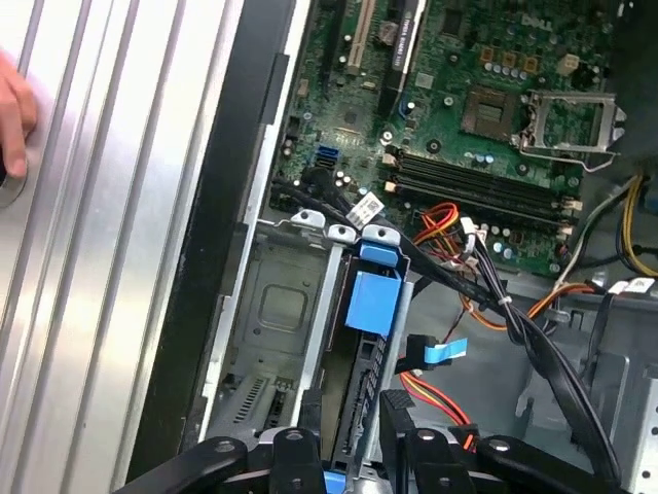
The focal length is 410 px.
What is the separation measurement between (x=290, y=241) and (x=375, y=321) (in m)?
0.155

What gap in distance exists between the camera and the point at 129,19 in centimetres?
34.7

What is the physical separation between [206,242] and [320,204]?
0.112 meters

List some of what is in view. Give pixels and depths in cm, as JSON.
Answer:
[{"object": "disk", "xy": [360, 355], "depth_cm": 19.1}]

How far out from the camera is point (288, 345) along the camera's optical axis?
1.109ft

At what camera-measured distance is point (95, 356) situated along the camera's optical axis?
34.3 centimetres

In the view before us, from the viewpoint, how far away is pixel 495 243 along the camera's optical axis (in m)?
0.321

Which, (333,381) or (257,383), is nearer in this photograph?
(333,381)

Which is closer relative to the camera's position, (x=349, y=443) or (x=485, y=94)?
(x=349, y=443)

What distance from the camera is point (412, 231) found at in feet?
1.070

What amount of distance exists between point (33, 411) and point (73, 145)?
22.7 cm

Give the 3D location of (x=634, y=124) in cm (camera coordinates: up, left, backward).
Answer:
(9.3, -22.5, -29.5)

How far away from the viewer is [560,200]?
31.8cm

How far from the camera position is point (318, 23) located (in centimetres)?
33.3

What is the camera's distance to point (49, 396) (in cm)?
34.1

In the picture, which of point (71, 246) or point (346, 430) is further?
point (71, 246)

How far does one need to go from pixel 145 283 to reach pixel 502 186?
0.999 ft

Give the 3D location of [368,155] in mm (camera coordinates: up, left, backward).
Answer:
(77, -34, -329)
